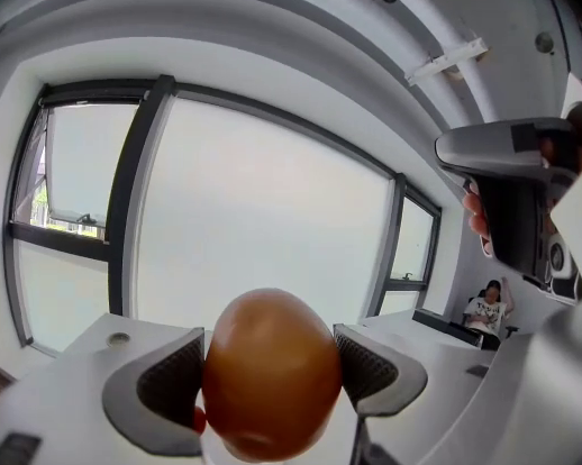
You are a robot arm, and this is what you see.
the spot at [205, 300] depth estimate: 30 in
the spot at [237, 276] observed depth: 32 in
the spot at [383, 299] camera distance: 48 in
depth of the spot at [292, 288]: 38 in
depth of the spot at [346, 188]: 42 in
the orange food located at [271, 374] vs the spot at [124, 294] nearer: the orange food located at [271, 374]
